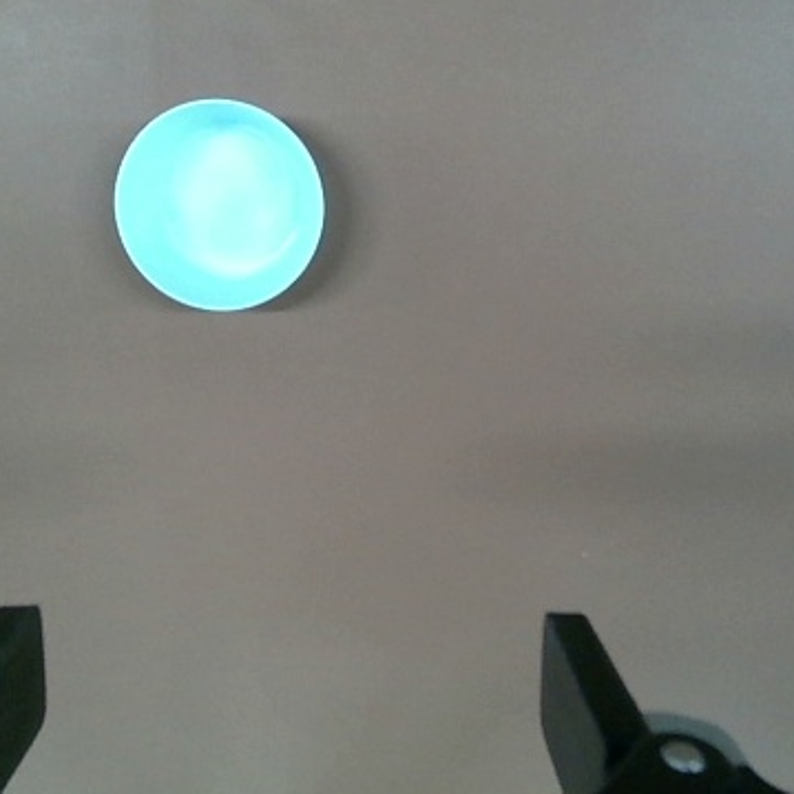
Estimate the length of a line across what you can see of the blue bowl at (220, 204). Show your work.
Actual size ~ 12.1 cm
Opposite edges: (143, 128), (294, 280)
Apparent size = sqrt((294 - 143)**2 + (280 - 128)**2) = 214 px
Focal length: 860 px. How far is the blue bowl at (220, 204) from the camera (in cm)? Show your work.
Depth = focal length * actual size / apparent size = 860 * 12.1 / 214 = 48.6 cm
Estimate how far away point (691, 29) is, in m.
0.497
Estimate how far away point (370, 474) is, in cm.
56.1
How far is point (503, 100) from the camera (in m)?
0.509
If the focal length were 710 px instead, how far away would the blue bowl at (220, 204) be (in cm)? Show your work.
Depth = focal length * actual size / apparent size = 710 * 12.1 / 214 = 40.1 cm
